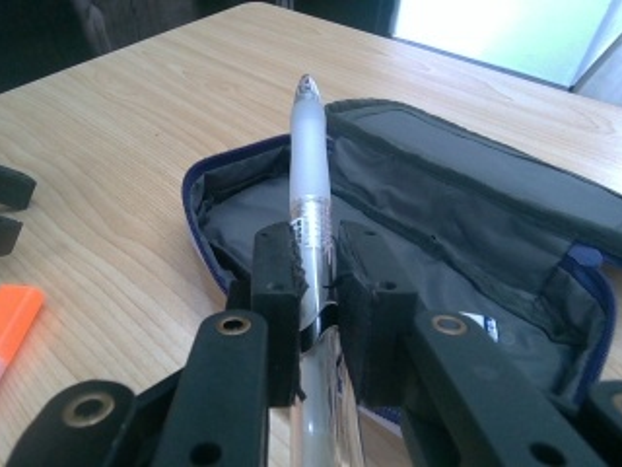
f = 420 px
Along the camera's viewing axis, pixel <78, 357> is 8 inches out.
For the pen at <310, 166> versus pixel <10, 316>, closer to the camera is the pen at <310, 166>.
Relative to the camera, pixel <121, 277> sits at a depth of 9 inches.
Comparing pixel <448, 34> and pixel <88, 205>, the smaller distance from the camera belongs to pixel <88, 205>.
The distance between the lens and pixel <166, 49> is 18 inches.
